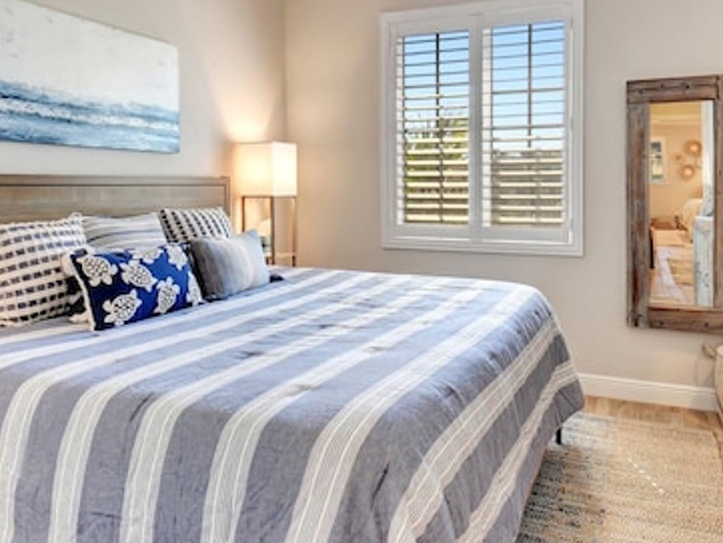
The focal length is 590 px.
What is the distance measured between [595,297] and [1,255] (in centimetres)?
296

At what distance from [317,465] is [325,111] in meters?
3.37

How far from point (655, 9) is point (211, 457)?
10.8 ft

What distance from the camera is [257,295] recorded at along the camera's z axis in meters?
2.76

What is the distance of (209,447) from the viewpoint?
1375 millimetres

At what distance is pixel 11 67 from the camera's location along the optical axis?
2649 mm

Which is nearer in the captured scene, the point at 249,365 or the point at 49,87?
the point at 249,365

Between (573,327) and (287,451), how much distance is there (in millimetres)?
2713

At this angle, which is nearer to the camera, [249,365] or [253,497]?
[253,497]

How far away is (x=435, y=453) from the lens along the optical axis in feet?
4.61

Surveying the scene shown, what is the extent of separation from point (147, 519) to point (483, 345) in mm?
1032

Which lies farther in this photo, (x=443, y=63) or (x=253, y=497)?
(x=443, y=63)

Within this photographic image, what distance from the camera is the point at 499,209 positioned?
12.2 ft

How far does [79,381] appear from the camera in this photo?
5.33ft

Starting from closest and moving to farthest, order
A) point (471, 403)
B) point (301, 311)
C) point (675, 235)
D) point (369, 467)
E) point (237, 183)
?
point (369, 467)
point (471, 403)
point (301, 311)
point (675, 235)
point (237, 183)

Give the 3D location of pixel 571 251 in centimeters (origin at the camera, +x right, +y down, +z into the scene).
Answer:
(130, -12, 352)

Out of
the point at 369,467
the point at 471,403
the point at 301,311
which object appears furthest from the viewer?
the point at 301,311

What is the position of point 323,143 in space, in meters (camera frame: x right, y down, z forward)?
(-0.26, -0.93, 4.29)

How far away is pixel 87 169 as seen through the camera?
3.05 metres

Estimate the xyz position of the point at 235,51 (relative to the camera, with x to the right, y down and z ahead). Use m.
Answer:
(-0.81, -1.45, 3.90)

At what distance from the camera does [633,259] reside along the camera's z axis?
11.0 ft

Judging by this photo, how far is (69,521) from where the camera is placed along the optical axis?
5.09ft

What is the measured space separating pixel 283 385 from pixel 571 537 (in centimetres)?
134
